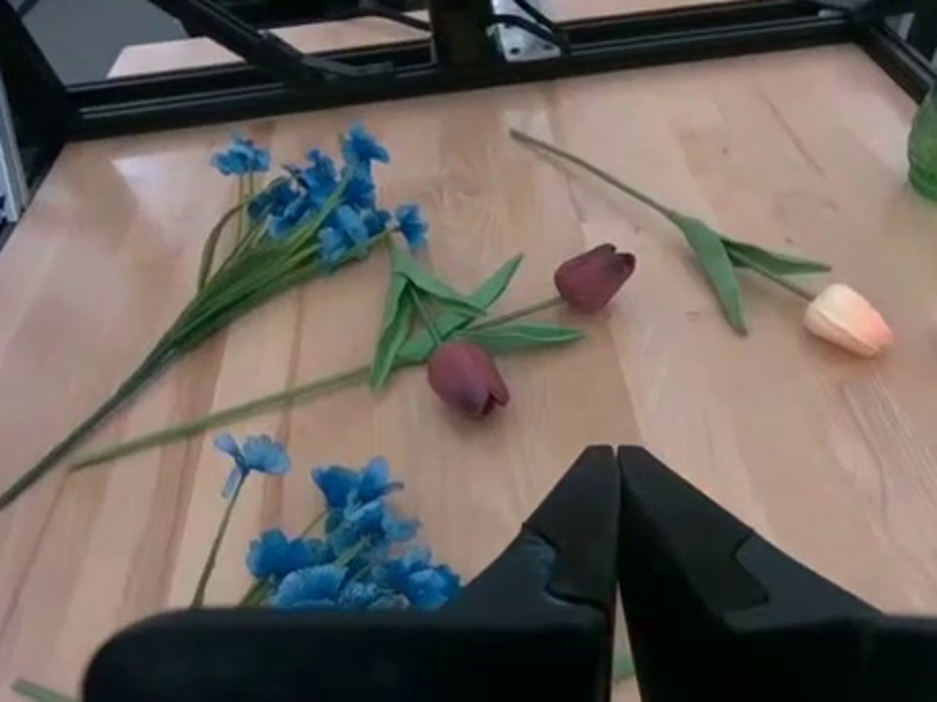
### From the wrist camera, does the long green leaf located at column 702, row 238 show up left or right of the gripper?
Right, no doubt.

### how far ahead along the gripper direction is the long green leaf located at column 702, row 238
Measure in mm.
326 millimetres in the pointing direction.

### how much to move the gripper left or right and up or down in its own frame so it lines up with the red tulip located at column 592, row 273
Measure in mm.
Move the gripper 9 millimetres to the right and 34 millimetres down.

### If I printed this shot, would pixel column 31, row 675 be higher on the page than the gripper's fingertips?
No.

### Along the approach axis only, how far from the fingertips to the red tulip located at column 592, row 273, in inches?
Still 11.0 inches.

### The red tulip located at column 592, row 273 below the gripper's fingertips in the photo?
No.

